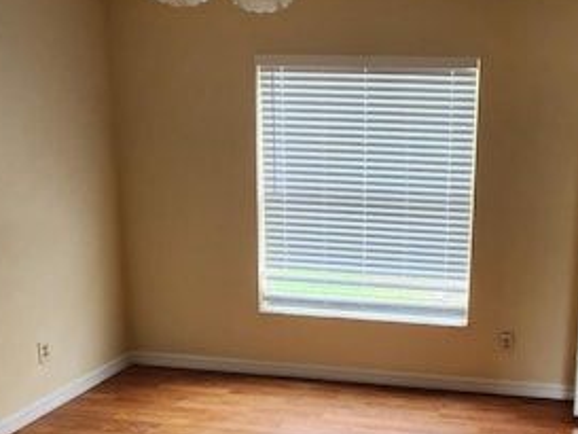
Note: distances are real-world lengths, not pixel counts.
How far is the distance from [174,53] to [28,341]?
5.50 ft

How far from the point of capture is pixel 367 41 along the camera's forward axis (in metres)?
2.99

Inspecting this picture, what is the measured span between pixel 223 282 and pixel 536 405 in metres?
1.98

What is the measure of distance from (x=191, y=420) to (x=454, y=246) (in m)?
1.64

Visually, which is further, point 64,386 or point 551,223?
point 64,386

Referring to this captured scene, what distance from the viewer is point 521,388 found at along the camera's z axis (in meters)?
2.90

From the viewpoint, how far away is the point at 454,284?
303cm

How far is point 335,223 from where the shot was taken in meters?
3.25

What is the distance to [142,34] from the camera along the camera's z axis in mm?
3458

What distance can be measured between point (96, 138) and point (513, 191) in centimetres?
232

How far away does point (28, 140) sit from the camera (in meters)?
3.11

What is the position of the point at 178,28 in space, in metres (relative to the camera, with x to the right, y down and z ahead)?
(-0.54, -1.02, 3.37)

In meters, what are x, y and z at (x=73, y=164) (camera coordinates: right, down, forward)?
(-1.07, -0.27, 3.37)

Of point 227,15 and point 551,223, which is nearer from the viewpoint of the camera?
point 551,223

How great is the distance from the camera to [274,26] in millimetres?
3176

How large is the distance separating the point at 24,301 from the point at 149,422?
2.77 ft

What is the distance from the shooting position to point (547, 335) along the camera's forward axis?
111 inches

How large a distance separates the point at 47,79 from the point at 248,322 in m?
1.62

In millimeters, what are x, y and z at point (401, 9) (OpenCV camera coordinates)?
(601, -1086, 2902)

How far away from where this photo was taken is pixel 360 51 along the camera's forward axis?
3007 mm
